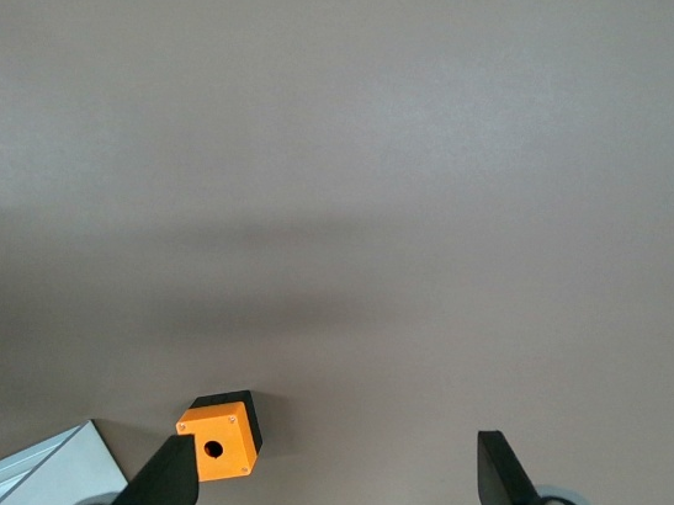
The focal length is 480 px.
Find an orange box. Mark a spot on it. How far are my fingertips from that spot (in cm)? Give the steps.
Where the fingertips would meet: pixel (337, 439), depth ~ 16.4 cm
Orange box: pixel (222, 424), depth ~ 53.8 cm
Forward = object depth - fingertip depth = 53.8 - 16.4 = 37.4 cm
Right of the fingertips ~ -15.5 cm
Down from the fingertips ~ 12.0 cm
Straight-line distance = sqrt(forward**2 + right**2 + down**2) = sqrt(37.4**2 + (-15.5)**2 + 12.0**2) = 42.2 cm
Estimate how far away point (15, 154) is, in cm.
54.1
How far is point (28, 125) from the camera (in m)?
0.534
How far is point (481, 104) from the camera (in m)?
0.518
